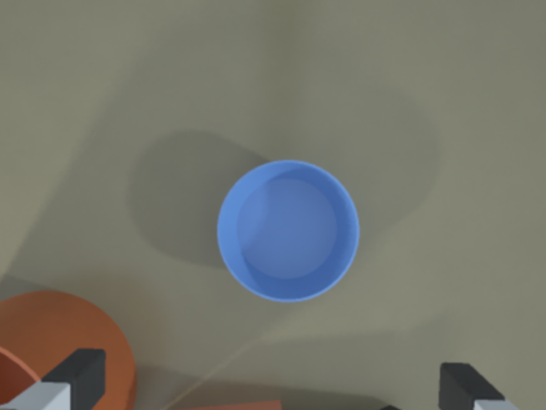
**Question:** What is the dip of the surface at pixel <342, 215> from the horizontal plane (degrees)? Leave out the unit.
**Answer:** 73

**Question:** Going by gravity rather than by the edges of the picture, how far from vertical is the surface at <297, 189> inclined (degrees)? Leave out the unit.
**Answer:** 90

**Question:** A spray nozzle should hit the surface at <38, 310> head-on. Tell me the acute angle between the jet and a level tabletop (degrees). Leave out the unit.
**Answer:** 0

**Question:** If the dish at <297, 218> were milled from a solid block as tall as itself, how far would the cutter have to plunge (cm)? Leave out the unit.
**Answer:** 3.8

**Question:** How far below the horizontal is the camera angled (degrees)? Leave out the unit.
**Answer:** 90

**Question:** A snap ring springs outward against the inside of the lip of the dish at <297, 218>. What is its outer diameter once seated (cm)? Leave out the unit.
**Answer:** 10.9

